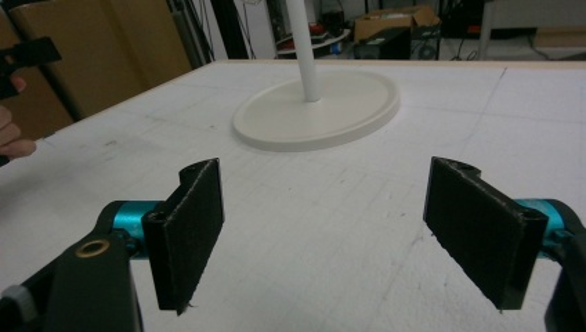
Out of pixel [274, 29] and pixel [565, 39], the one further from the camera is pixel [274, 29].
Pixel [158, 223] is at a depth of 0.07 m.
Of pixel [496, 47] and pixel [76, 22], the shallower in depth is pixel [76, 22].
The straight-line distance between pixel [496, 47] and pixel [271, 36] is 1.71 m.
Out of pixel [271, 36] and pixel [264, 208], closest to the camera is pixel [264, 208].
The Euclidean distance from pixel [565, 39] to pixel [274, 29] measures 2.18 m.
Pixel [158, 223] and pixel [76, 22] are 1.94 m apart.
